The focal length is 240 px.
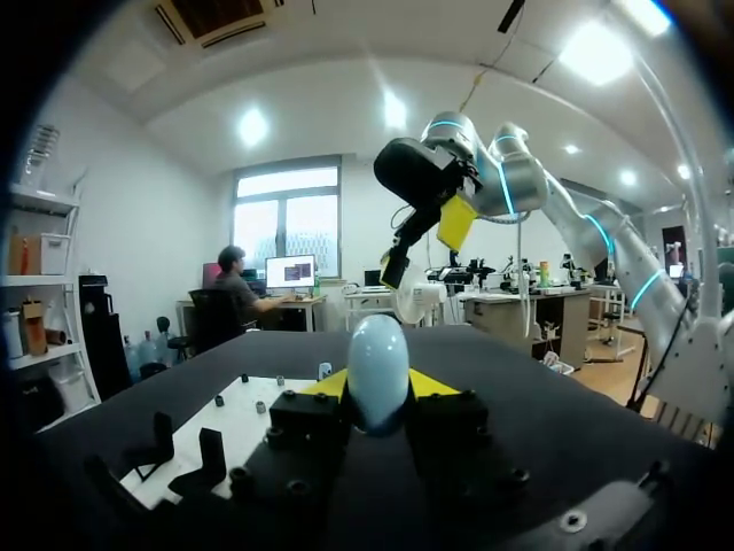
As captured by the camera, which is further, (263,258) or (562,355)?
(263,258)

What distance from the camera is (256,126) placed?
6.132 feet

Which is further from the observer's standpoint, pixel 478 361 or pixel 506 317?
pixel 506 317

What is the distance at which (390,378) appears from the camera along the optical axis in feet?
0.296

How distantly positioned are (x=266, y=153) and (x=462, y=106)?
7.424 feet

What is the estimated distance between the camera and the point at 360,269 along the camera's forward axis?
284.5 cm

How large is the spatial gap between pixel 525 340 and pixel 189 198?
11.978ft

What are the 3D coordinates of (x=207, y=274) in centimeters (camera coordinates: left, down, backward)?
(201.4, -6.6, -233.8)

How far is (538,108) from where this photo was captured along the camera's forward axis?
58.66 inches

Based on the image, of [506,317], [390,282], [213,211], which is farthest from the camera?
[213,211]

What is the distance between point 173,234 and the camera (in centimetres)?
192.2

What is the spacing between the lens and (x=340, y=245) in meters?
2.848

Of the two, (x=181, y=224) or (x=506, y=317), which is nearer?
(x=506, y=317)

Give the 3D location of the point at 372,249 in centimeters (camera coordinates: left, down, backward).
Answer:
(6.3, -36.5, -284.6)

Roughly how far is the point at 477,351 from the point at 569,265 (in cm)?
157.8

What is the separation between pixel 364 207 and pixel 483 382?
2.776m

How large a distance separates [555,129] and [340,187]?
9.040 ft

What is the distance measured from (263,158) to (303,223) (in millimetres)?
1036

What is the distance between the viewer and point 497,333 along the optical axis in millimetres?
1361

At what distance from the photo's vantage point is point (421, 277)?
1.300 m

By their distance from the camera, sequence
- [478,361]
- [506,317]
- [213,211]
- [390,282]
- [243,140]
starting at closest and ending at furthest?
1. [390,282]
2. [478,361]
3. [506,317]
4. [243,140]
5. [213,211]

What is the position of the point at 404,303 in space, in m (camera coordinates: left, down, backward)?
(-0.136, 0.117, -1.219)

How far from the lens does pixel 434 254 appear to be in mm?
2838
